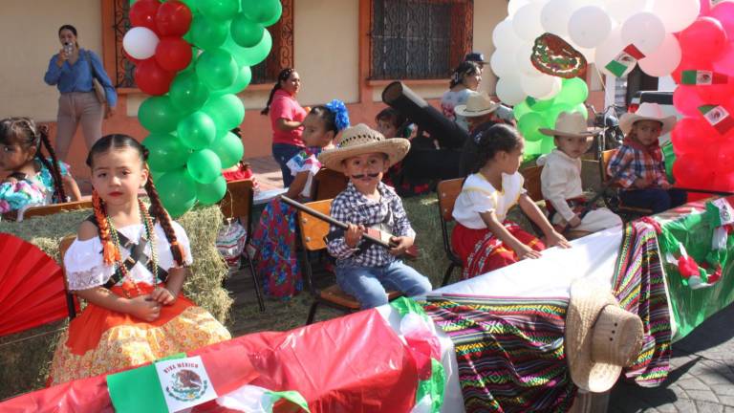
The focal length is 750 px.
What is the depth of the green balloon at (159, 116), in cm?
439.1
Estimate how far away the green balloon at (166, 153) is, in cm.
437.5
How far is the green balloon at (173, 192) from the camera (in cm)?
434.4
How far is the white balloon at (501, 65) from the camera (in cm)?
718.8
